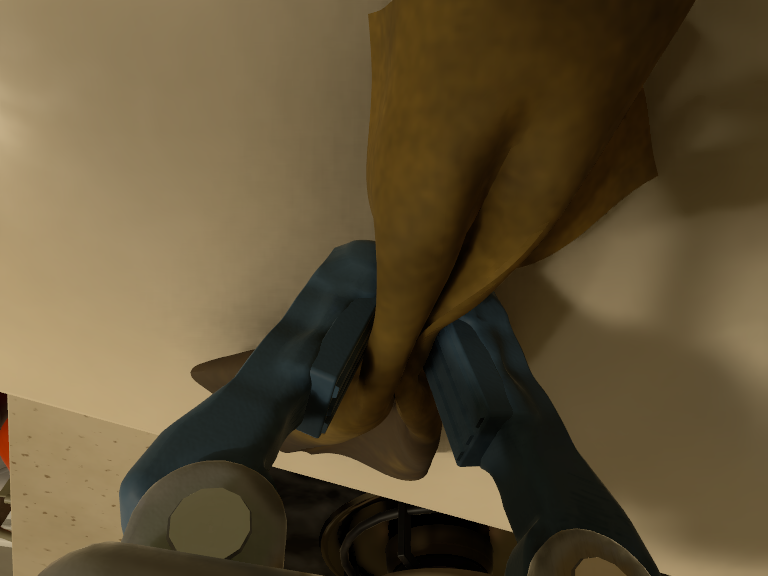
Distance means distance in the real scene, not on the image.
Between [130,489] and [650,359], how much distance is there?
6.22 inches

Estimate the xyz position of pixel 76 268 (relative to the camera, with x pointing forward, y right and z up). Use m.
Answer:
(0.158, -0.092, 0.006)

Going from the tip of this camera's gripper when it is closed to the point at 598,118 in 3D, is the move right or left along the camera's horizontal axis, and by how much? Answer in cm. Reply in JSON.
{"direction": "right", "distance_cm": 2.7}

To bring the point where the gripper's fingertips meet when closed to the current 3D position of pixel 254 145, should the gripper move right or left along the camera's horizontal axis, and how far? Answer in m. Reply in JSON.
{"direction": "left", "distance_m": 0.037}

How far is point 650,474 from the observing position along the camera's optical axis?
0.679 ft

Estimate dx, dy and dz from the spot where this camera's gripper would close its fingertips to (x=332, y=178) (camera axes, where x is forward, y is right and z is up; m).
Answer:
(0.014, -0.018, 0.029)

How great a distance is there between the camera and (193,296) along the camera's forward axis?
0.163m

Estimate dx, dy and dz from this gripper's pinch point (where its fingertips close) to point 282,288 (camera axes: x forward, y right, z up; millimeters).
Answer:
(36, -35, 0)

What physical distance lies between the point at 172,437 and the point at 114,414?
0.493 feet

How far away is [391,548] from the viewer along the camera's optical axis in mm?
472

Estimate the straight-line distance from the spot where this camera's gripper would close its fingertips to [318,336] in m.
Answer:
0.036

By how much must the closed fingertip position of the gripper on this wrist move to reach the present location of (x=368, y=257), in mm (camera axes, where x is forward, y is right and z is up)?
(-16, -8, 6)

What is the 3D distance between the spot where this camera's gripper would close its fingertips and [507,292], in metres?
0.047

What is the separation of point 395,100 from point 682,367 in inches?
5.57

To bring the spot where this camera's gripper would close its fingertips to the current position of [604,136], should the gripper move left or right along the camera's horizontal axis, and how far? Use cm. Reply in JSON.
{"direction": "right", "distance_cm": 2.9}

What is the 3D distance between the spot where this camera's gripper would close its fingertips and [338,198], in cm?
3.4

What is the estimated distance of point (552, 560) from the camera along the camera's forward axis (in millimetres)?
69

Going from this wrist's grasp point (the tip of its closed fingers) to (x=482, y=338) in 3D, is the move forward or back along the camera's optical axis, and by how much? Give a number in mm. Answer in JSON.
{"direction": "back", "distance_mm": 20}

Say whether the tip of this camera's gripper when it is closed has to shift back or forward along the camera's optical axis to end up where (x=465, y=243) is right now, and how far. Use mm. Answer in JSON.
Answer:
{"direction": "back", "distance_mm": 27}

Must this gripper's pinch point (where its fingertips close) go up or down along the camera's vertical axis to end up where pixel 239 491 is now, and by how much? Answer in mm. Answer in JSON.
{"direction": "down", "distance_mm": 25}
